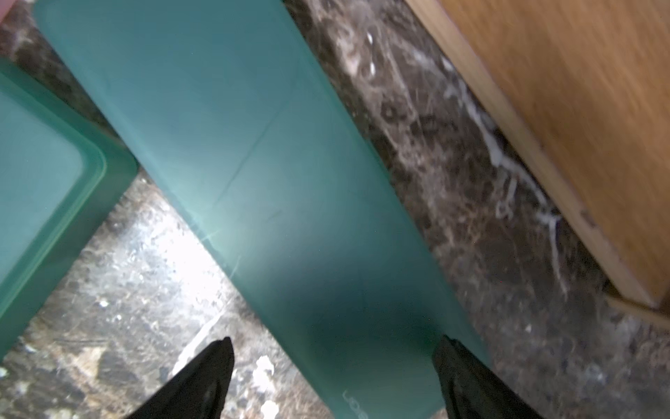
Work out how far the gripper fingertips are from the green case near (68, 172). about 11.3cm
